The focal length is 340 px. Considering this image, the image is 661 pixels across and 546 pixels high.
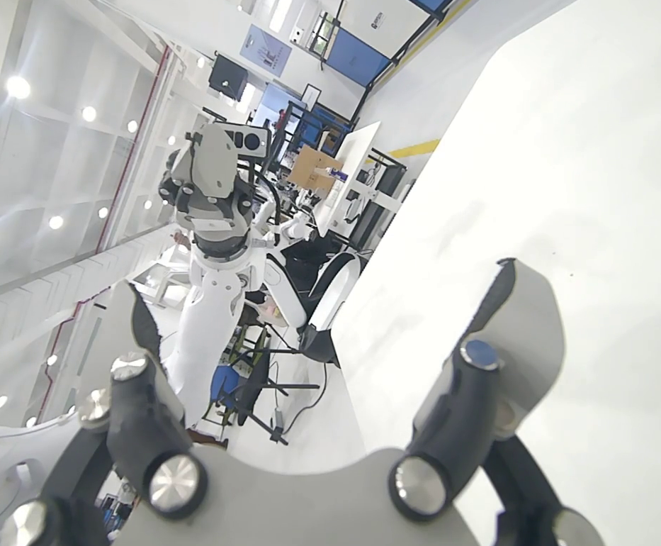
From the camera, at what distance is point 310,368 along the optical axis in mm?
2737

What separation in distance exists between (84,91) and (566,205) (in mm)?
5226

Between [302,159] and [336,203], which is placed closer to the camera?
[336,203]

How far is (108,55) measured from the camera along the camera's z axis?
382.3 cm

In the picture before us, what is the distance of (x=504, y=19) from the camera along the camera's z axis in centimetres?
201.5

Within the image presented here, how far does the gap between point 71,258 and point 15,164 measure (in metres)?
1.862

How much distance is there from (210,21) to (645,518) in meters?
4.482

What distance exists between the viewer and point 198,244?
37.0 centimetres

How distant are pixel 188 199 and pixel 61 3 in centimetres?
463.5

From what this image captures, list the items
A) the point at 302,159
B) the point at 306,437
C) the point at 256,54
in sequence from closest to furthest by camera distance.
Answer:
the point at 302,159 → the point at 306,437 → the point at 256,54

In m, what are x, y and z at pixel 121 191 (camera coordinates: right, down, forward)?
(-3.475, -1.371, 5.006)

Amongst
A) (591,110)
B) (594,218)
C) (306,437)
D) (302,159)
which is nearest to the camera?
(594,218)

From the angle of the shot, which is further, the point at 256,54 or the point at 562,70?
the point at 256,54

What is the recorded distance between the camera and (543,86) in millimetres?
383

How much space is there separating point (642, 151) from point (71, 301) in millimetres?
6139

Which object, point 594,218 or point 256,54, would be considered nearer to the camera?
point 594,218

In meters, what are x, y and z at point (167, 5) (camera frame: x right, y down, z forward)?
(-1.700, -2.805, 3.126)

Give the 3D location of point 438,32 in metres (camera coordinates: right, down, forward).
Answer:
(1.047, -2.333, 3.117)

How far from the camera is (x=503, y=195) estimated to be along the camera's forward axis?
365 mm

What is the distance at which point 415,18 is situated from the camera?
11.319ft

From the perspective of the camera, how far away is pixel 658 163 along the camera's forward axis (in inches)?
9.26

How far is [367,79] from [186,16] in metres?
2.680

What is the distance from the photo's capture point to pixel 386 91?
13.710 ft
